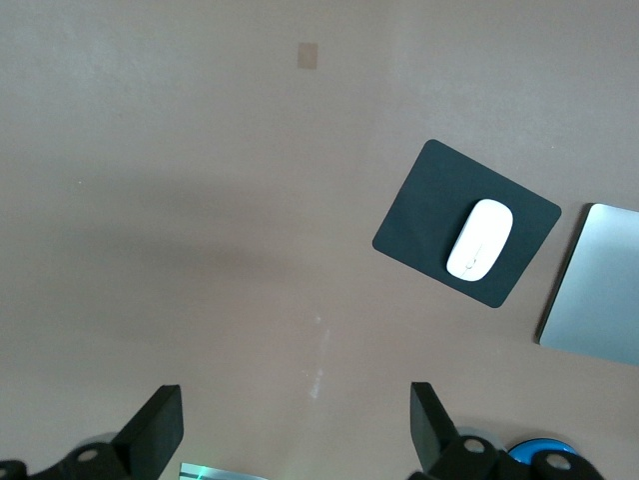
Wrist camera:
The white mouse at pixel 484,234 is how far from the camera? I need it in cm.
49.8
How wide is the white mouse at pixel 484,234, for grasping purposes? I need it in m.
0.059
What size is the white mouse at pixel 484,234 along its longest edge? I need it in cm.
10.9
